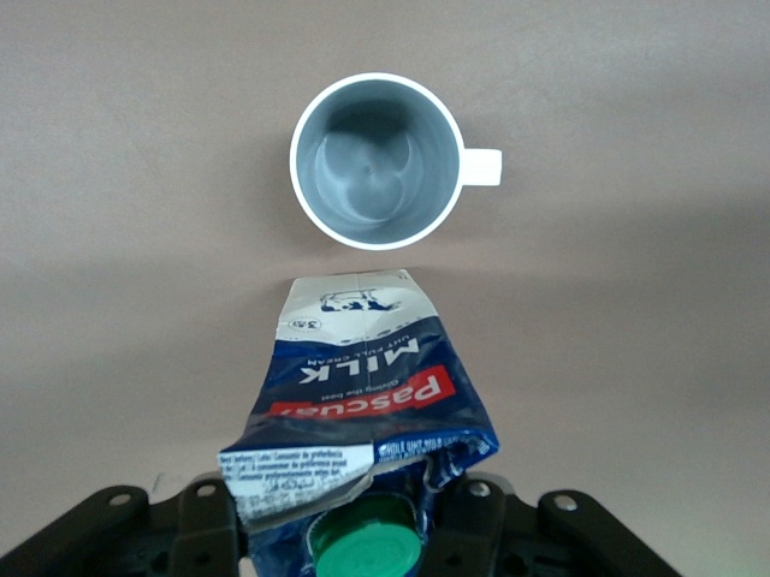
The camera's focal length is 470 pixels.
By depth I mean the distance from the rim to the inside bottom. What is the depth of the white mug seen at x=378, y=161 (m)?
0.09 m
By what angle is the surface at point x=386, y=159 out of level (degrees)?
1 degree
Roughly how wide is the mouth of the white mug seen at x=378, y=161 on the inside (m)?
0.08 m
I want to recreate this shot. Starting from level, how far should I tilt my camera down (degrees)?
77 degrees
